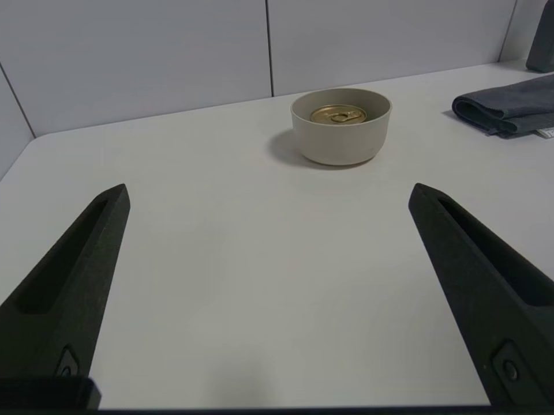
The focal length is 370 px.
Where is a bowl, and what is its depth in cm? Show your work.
Pixel: (341, 144)
Edges: (292, 127), (387, 127)
Size in pixels = 387 - 292 = 95 px
Real size ≈ 10.2 cm
Depth = focal length × real size / size in pixels = 370 × 10.2 / 95 = 39.7 cm
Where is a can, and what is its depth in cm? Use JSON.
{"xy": [338, 113], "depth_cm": 46.1}
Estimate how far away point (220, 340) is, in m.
0.265
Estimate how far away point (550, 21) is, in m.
0.564
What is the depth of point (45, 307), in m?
0.076
